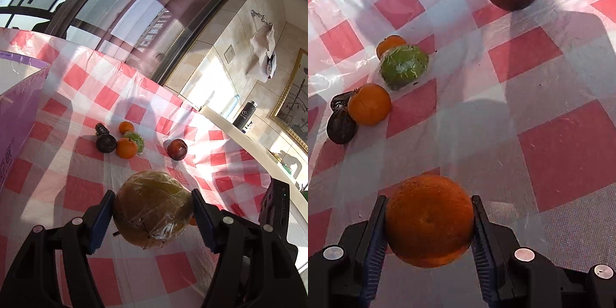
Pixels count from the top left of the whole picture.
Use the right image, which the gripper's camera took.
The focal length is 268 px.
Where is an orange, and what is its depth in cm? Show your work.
Pixel: (429, 221)
Opposite edges: (385, 220), (474, 220)
Span in pixels = 474 - 385 = 89 px
Real span ≈ 3.4 cm
Depth = focal length * real span / span in pixels = 268 * 3.4 / 89 = 10.2 cm
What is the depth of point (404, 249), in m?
0.097
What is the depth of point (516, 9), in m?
0.252
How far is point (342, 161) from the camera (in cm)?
26.6
